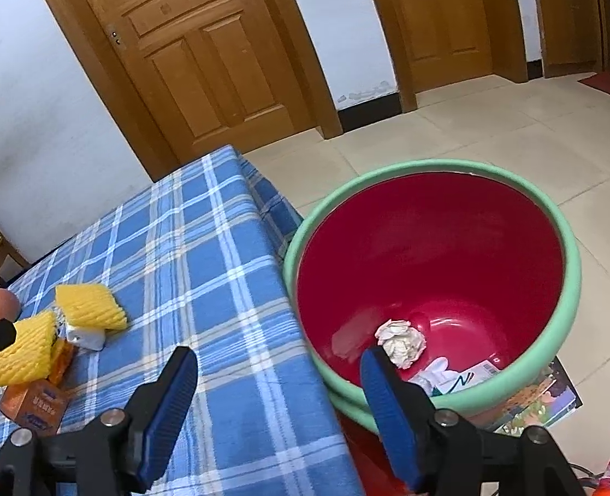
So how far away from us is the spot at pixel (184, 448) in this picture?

0.5 ft.

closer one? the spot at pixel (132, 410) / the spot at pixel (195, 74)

The spot at pixel (132, 410).

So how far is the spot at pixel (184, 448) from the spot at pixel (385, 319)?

1.1 ft.

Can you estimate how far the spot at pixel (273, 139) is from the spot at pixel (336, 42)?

2.2 ft.

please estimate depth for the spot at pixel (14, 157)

4.0 ft.

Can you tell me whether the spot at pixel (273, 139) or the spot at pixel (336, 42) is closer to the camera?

The spot at pixel (336, 42).

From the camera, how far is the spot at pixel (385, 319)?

1.4 ft.

